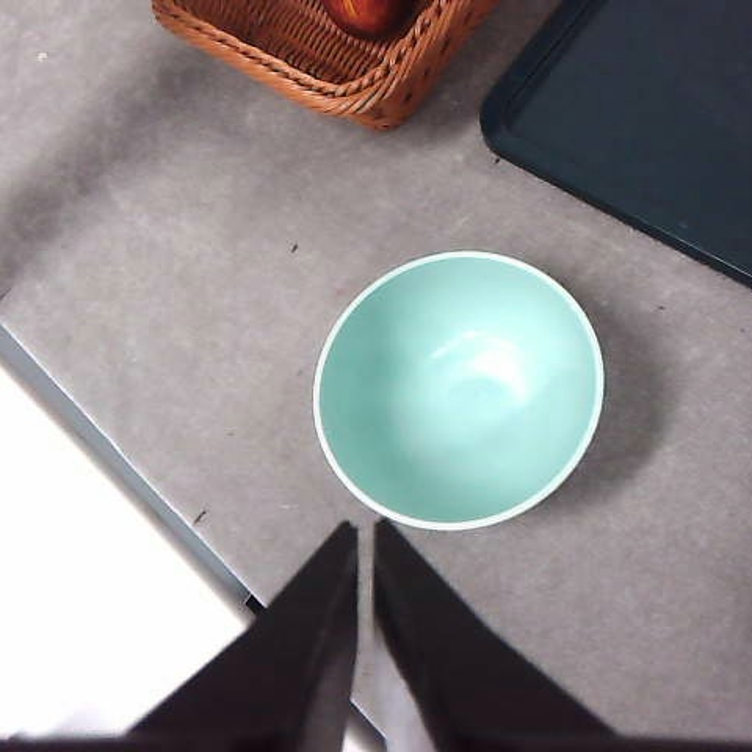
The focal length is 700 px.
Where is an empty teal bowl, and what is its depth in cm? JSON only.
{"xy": [459, 390], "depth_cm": 34.1}
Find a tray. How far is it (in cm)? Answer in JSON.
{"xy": [710, 127], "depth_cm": 34.0}
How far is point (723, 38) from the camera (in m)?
0.35
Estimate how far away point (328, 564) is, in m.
0.10
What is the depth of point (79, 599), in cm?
37.6
